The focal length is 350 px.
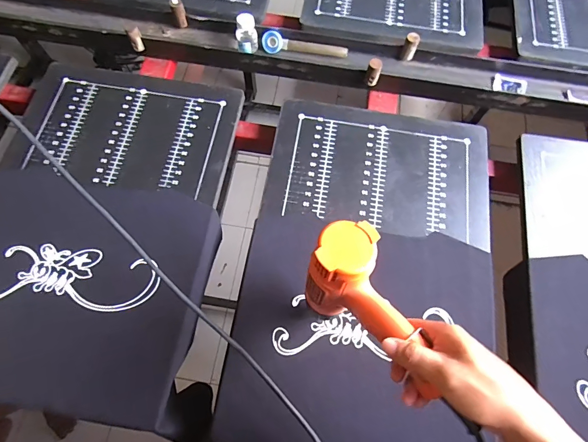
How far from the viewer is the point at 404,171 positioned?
0.65m

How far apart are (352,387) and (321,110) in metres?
0.49

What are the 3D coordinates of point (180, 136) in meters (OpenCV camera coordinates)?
(-0.213, -0.158, 0.662)

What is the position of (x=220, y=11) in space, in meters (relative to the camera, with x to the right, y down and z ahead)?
(-0.164, -0.467, 0.788)

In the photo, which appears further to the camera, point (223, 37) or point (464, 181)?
point (223, 37)

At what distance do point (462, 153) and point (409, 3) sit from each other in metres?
0.41

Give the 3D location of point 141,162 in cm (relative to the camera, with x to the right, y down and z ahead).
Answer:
(-27.9, -10.7, 64.7)

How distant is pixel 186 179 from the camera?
2.078ft

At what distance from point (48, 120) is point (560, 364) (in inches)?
38.78

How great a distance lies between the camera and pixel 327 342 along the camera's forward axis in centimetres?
54.0

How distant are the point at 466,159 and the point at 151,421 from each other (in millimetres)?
678

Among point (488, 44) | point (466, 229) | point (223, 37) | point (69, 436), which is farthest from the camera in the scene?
point (69, 436)

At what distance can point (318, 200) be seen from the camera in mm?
624

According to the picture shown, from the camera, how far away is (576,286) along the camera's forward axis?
585 mm

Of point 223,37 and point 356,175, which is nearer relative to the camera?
point 356,175

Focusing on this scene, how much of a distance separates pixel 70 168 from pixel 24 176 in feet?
0.25

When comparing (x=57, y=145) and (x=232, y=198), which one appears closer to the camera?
(x=57, y=145)

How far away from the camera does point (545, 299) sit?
1.889ft

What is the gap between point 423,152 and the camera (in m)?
0.66

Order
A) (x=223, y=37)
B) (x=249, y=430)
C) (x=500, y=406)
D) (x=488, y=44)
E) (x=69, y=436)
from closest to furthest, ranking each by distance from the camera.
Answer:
(x=500, y=406) → (x=249, y=430) → (x=223, y=37) → (x=488, y=44) → (x=69, y=436)

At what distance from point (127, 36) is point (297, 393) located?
71.6cm

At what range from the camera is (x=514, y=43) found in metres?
0.79

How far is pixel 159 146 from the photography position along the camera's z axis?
0.66m
